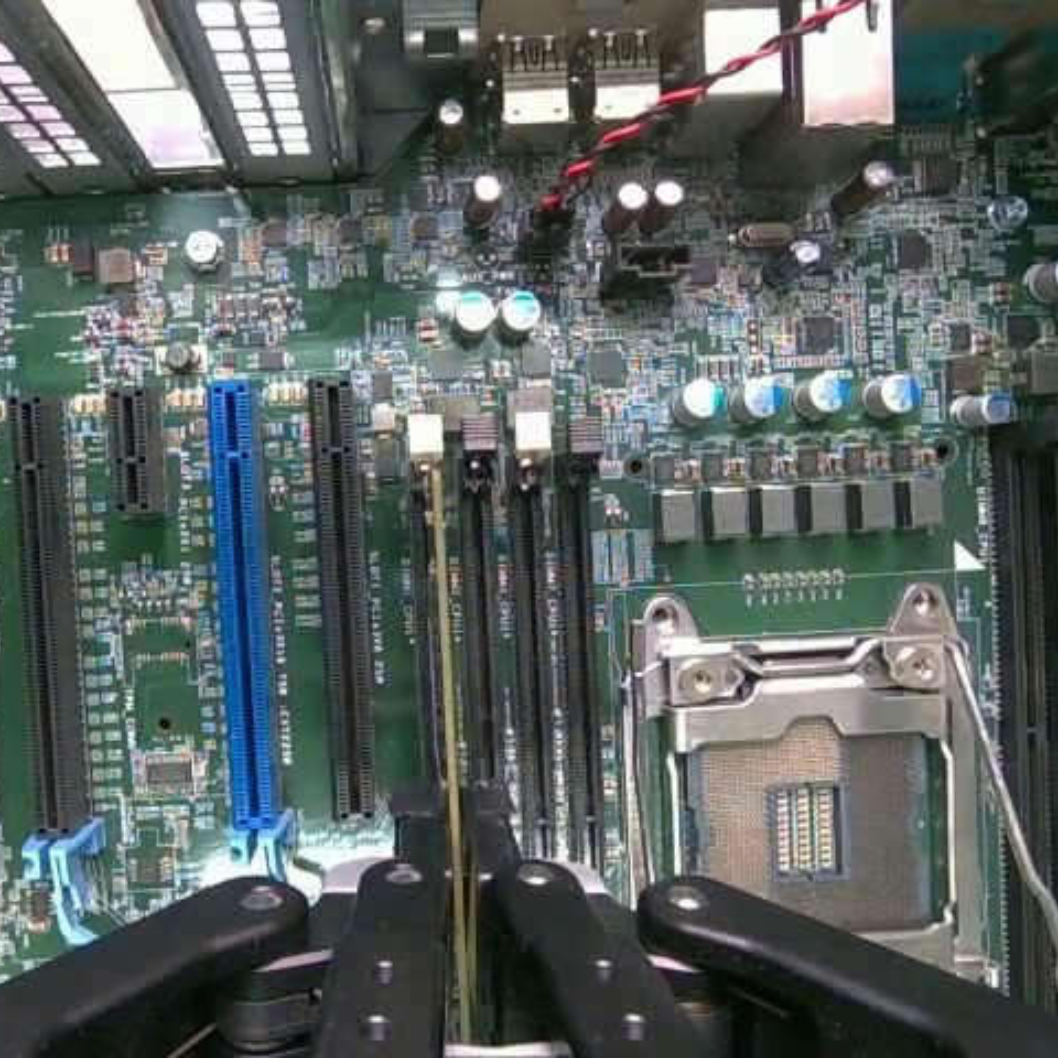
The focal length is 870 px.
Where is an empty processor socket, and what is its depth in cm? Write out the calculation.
Pixel: (807, 829)
Opposite edges: (665, 787), (978, 776)
Apparent size = √((978 - 665)² + (787 - 776)²) = 313 px
Real size ≈ 6.8 cm
Distance from the camera = focal length · real size / apparent size = 870 · 6.8 / 313 = 18.9 cm
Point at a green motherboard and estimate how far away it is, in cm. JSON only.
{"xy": [256, 307], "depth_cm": 18.2}
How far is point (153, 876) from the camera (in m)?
0.185
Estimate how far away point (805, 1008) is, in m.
0.086
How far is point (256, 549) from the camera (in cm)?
17.7
